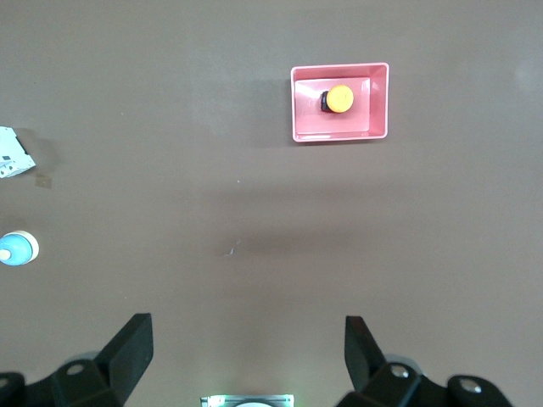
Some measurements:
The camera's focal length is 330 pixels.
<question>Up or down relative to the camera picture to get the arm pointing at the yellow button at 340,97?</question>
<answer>Up</answer>
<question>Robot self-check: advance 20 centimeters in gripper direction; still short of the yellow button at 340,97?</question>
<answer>Yes</answer>
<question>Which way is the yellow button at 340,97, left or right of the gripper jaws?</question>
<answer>Right</answer>
